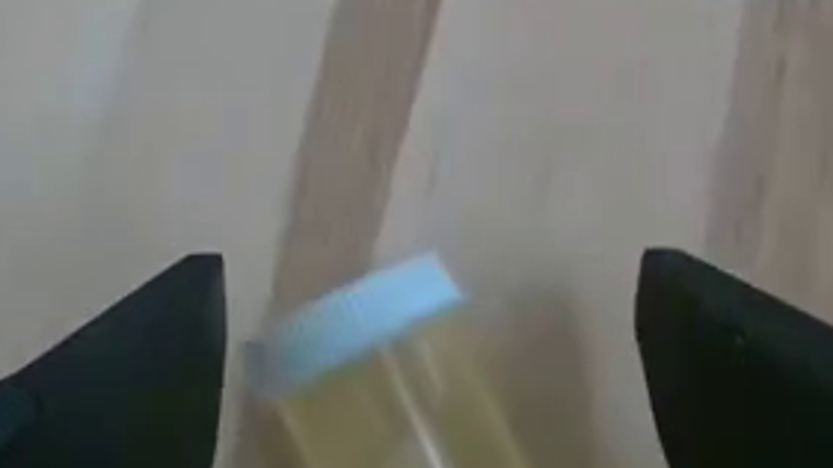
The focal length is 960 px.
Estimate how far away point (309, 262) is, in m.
0.131
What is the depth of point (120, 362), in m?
0.074
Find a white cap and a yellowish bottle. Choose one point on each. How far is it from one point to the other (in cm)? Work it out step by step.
White cap: pixel (366, 312), depth: about 12.2 cm
Yellowish bottle: pixel (366, 371), depth: about 12.2 cm
Difference in the image plane: about 0.8 cm
Depth difference = 12.2 - 12.2 = 0.0 cm
Straight-line distance = sqrt(difference in the image plane^2 + depth difference^2) = sqrt(0.8^2 + 0.0^2) = 0.8 cm
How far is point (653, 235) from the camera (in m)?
0.132
